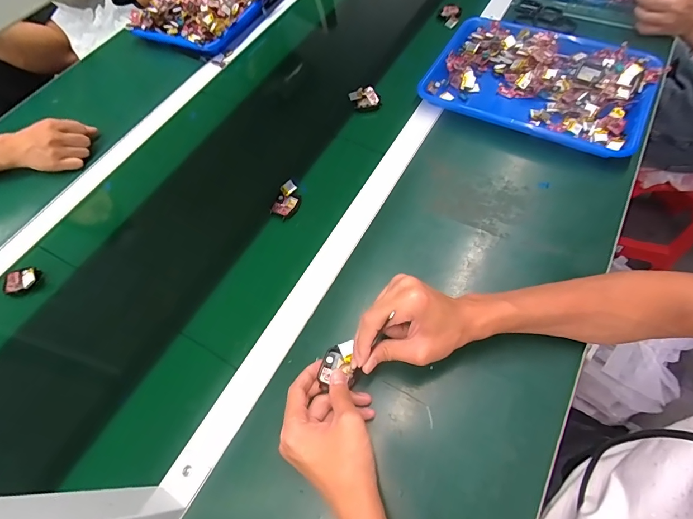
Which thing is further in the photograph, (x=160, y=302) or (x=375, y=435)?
(x=160, y=302)

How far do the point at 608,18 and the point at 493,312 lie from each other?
0.688 m

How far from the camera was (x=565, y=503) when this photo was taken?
43.4cm

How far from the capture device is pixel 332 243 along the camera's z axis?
1.656 feet

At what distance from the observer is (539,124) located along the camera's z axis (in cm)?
57.3

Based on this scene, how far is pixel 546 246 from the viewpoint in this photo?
0.478m

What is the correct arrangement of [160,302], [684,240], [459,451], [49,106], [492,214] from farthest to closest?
[684,240] > [160,302] > [49,106] > [492,214] > [459,451]

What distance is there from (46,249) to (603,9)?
1.058 m

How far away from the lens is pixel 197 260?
0.928 meters

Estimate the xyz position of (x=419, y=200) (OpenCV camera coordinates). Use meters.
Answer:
(0.104, -0.084, 0.527)

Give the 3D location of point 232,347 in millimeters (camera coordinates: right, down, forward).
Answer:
(-139, 108, 457)

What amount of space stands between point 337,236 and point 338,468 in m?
0.285

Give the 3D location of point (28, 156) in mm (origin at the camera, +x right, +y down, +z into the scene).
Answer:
(-515, -167, 610)

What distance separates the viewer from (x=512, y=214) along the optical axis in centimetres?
51.1

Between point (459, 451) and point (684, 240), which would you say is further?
point (684, 240)

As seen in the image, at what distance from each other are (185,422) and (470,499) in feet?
1.030

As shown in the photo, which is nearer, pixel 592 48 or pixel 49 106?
pixel 592 48

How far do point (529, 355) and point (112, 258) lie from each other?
2.679 ft

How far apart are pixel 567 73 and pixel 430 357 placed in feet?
1.868

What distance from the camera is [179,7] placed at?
793 millimetres

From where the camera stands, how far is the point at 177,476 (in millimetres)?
389

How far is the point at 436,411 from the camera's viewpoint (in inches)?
15.65

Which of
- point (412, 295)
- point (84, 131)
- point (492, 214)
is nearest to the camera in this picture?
point (412, 295)
